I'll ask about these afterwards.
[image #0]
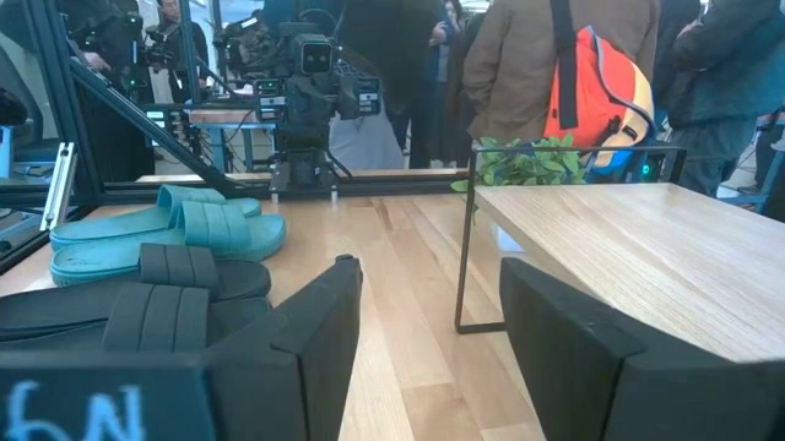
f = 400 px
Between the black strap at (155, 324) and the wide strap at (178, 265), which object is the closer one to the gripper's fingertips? black strap
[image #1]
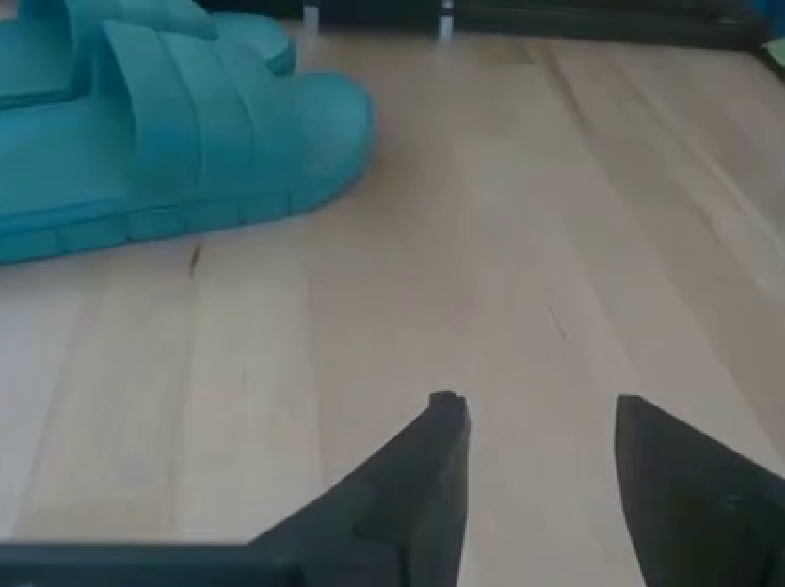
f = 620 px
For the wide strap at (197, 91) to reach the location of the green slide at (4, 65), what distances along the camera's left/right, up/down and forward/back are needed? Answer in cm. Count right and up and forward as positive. (-12.1, 3.2, 4.3)
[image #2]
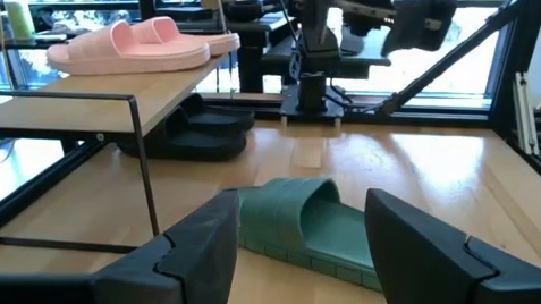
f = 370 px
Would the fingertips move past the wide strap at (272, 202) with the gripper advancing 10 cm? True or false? False.
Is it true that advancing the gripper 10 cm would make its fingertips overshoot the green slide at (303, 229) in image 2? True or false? False.
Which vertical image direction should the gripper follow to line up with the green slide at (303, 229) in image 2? down
